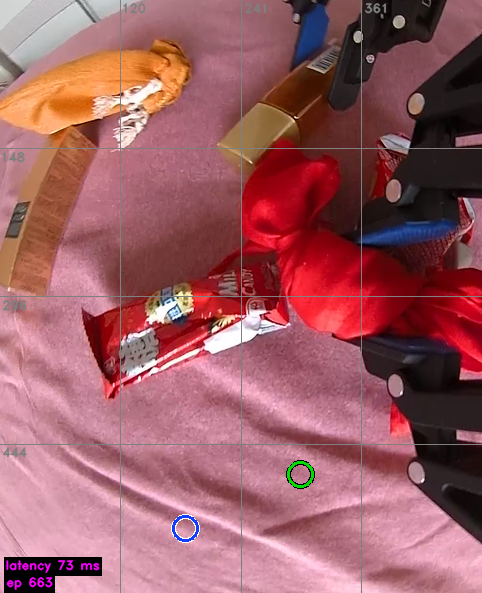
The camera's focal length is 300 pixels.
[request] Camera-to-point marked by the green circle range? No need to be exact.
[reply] Approx. 13 cm
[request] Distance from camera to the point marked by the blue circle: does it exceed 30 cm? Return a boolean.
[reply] False
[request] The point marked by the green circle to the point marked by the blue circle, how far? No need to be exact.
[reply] Approx. 8 cm
